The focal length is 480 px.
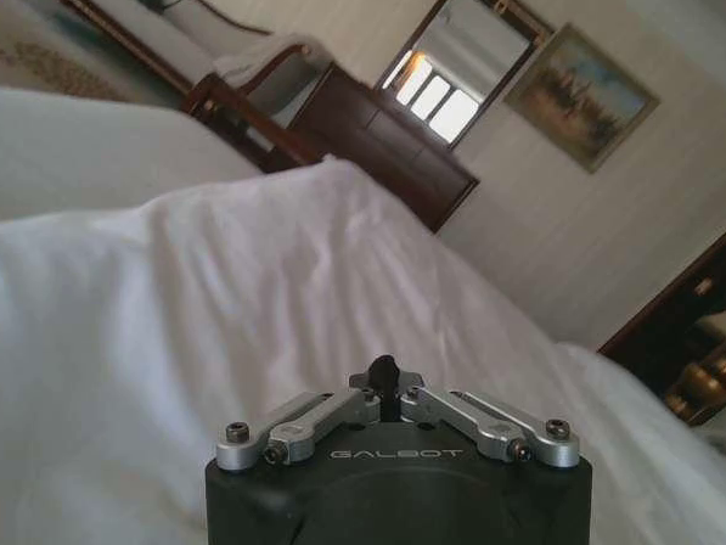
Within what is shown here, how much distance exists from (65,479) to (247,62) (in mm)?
2959

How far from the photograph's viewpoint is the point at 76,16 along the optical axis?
10.541 feet

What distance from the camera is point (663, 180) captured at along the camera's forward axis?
10.827 ft

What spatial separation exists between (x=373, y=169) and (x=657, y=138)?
194.7cm

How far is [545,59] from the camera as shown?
10.455 feet

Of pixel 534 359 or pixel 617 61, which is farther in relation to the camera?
pixel 617 61

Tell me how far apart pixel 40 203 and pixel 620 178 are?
353.8 cm

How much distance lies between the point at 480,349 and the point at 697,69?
132.10 inches

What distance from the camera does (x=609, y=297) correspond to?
3531mm

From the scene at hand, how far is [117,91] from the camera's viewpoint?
8.492 feet

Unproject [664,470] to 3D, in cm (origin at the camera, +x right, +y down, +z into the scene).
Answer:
(66.2, 43.4, 105.3)

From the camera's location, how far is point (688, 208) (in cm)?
332.5

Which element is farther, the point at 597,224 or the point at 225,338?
the point at 597,224

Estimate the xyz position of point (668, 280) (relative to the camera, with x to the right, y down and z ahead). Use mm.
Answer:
(2199, 57, 3455)

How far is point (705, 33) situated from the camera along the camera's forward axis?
10.004 ft

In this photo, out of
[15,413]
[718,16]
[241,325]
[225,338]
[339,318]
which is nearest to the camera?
[15,413]

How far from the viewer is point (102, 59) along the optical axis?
2881 mm

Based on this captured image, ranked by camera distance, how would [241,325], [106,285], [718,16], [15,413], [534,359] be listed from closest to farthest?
[15,413] → [106,285] → [241,325] → [534,359] → [718,16]

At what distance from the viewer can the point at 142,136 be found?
1.064m

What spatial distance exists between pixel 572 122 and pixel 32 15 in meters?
3.390

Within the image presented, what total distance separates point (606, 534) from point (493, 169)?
309.0cm

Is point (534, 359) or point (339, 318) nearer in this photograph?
point (339, 318)

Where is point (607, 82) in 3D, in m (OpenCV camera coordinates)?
(1.627, -1.268, 3.181)
